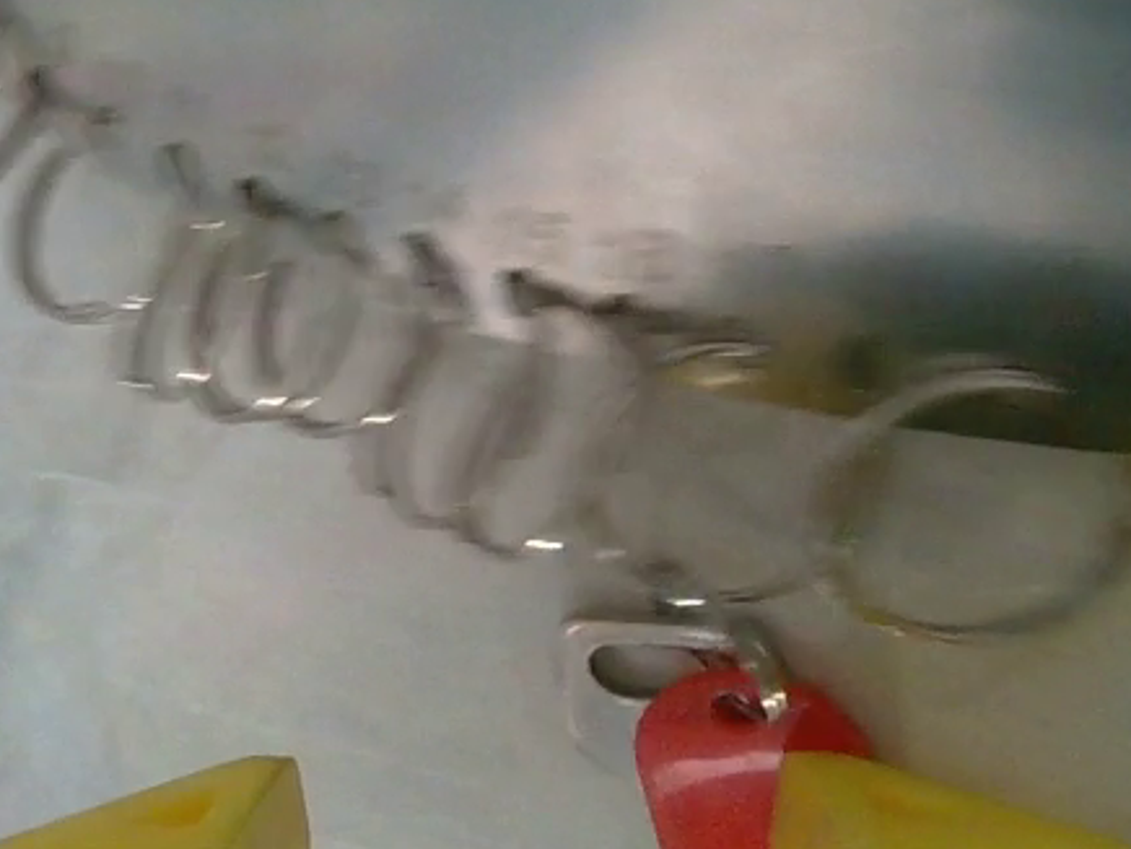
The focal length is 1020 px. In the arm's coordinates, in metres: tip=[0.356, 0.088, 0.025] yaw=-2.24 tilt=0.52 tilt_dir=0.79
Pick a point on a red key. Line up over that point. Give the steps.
Red key: at (719, 847)
Going straight down, the gripper lands at: (606, 714)
Gap right in the picture ≈ 0.013 m
Gap up in the picture ≈ -0.007 m
Picture right, in the arm's axes = (cos(yaw), sin(yaw)) = (cos(-2.24), sin(-2.24)) = (-0.620, -0.784)
Picture up, in the arm's axes = (-sin(yaw), cos(yaw)) = (0.784, -0.620)
Move = gap right × picture right + gap up × picture up = 0.013 × (-0.620, -0.784) + (-0.007) × (0.784, -0.620) = (-0.014, -0.006) m
Target = tip + move = (0.356, 0.088) + (-0.014, -0.006) = (0.342, 0.082) m
Length of the move = √((-0.014)² + (-0.006)²) = 0.015 m
Lined up before moving (within 0.02 m)? 0.015 < 0.02, so yes
